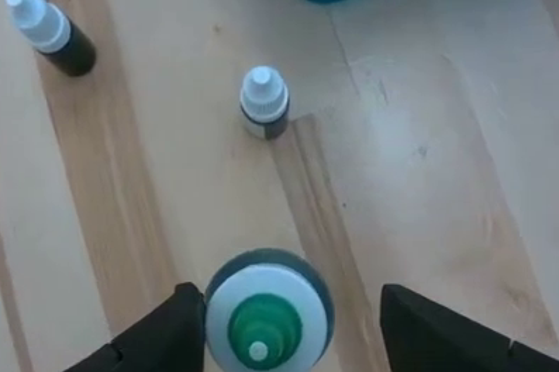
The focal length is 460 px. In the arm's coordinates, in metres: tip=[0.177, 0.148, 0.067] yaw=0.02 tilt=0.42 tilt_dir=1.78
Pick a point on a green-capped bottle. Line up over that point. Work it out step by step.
Green-capped bottle: at (266, 320)
Going straight down, the gripper lands at: (295, 300)
Error right in the image: about -0.006 m
Error up in the image: about -0.003 m
Image right, in the arm's axes = (cos(yaw), sin(yaw)) = (cos(0.02), sin(0.02)) = (1.000, 0.020)
Image up, in the arm's axes = (-sin(yaw), cos(yaw)) = (-0.020, 1.000)
Move = error right * image right + error up * image up = -0.006 * (1.000, 0.020) + (-0.003) * (-0.020, 1.000) = (-0.006, -0.003) m
Target = tip + move = (0.177, 0.148) + (-0.006, -0.003) = (0.171, 0.145) m
Length of the move = sqrt((-0.006)^2 + (-0.003)^2) = 0.007 m
Already lined up (within 0.02 m)? 0.007 < 0.02, so yes
